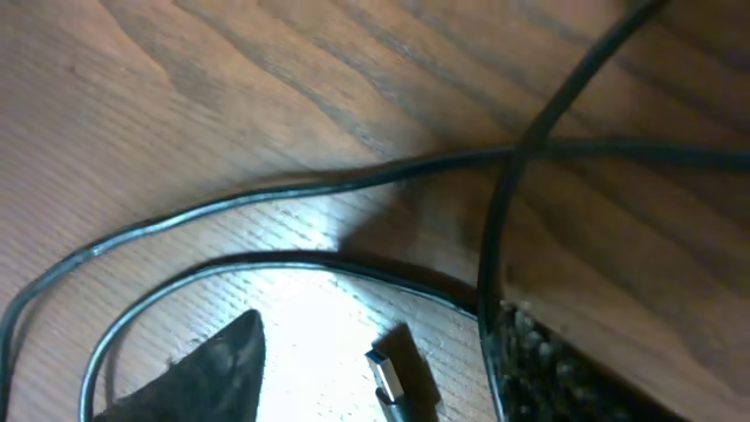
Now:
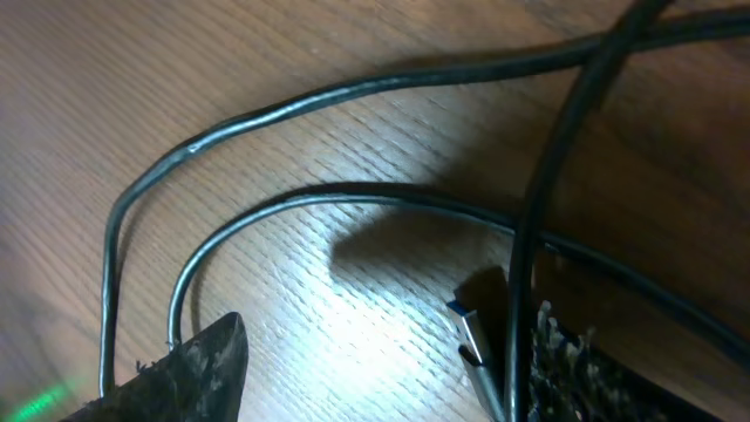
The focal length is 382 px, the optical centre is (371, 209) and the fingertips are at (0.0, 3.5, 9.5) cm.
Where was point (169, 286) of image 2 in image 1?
[71, 371]
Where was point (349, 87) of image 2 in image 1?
[227, 201]
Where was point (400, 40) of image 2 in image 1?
[268, 154]
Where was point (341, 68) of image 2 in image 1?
[225, 174]
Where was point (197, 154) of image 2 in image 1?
[101, 255]
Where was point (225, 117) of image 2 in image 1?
[127, 214]
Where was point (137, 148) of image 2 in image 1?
[38, 242]
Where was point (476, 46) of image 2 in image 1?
[324, 160]
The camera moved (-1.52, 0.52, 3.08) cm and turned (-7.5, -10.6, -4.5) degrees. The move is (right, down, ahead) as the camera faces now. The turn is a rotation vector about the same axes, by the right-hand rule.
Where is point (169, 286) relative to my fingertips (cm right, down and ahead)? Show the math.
In image 1: (71, 371)
Lens distortion: small
With the camera's turn undone = (71, 371) rotated by (7.5, 10.6, 4.5) degrees = (173, 283)
Disparity in x = 173 - 169 = 4 px, too small to triangulate
Depth ≈ 15.0 cm
Right of the camera = (x - centre x) × depth / focal length = (169 - 371) × 15.0 / 382 = -7.9 cm
Down from the camera = (y - centre y) × depth / focal length = (286 - 209) × 15.0 / 382 = 3.0 cm
Offset = (right, down, depth) - fingertips = (-7.9, 3.0, 15.0) - (0.0, 3.5, 9.5) = (-7.9, -0.5, 5.5) cm
Would closing now pinch that exact spot? no
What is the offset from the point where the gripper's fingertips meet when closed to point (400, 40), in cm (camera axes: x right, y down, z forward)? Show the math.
In image 1: (268, 154)
Lens distortion: small
With the camera's turn undone = (268, 154) rotated by (7.5, 10.6, 4.5) degrees = (346, 99)
Disparity in y = 99 - 40 = 59 px
Pixels from centre = 99 - 209 = -110 px
Depth = (focal length × move down - pixels from centre × move ahead) / disparity = (382 × 0.52 - (-110) × 3.08) / 59 = (198.64 - (-338.8)) / 59 = 537.44 / 59 = 9.1 cm
Right of the camera = (x - centre x) × depth / focal length = (400 - 371) × 9.1 / 382 = 0.7 cm
Down from the camera = (y - centre y) × depth / focal length = (40 - 209) × 9.1 / 382 = -4.0 cm
Offset = (right, down, depth) - fingertips = (0.7, -4.0, 9.1) - (0.0, 3.5, 9.5) = (0.7, -7.5, -0.4) cm
Would closing now pinch that exact spot? no
